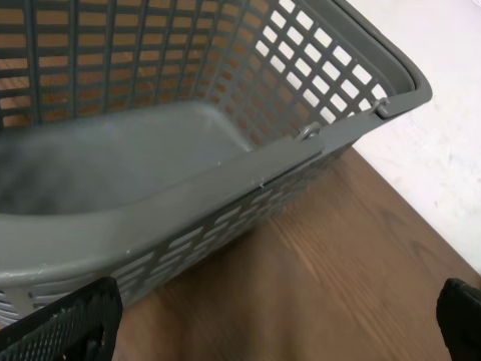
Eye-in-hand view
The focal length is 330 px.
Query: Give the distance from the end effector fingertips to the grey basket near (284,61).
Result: The distance from the fingertips to the grey basket is 39.6 cm.
